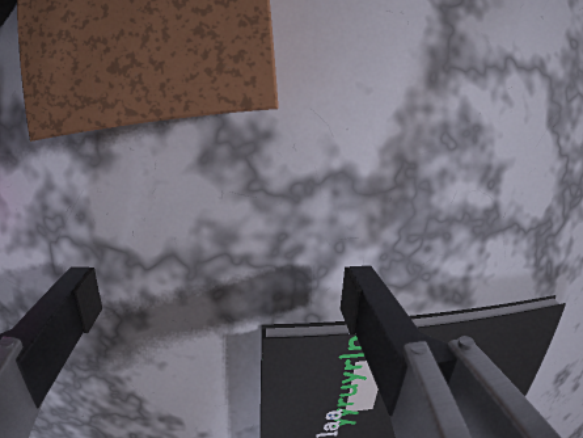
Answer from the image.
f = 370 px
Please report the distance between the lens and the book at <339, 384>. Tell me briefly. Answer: Maybe 16.7 cm.
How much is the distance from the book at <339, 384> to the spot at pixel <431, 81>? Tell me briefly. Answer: ~14.1 cm
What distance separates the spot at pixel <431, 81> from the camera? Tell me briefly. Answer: About 13.7 cm from the camera.
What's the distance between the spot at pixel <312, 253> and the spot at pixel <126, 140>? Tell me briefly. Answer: 8.7 cm or so.
